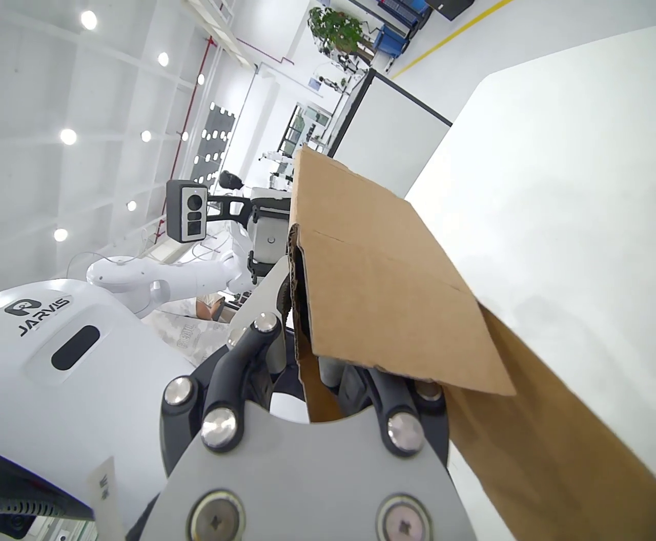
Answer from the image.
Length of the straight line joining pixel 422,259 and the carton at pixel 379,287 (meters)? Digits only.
0.040
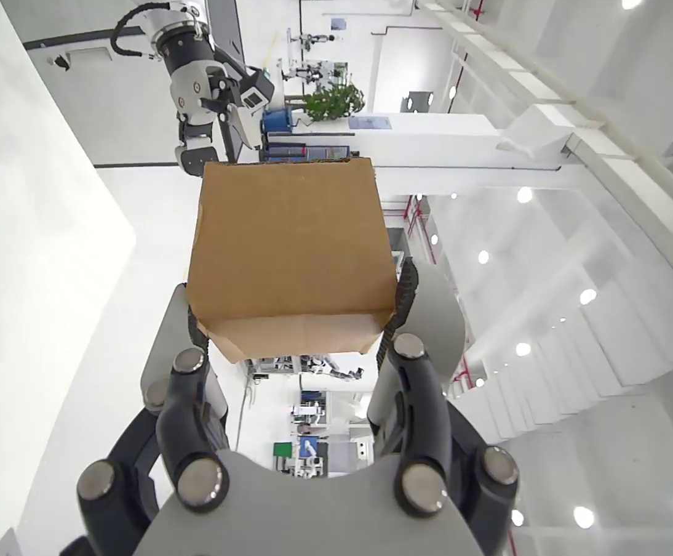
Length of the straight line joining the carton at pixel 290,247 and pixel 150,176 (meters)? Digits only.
2.400
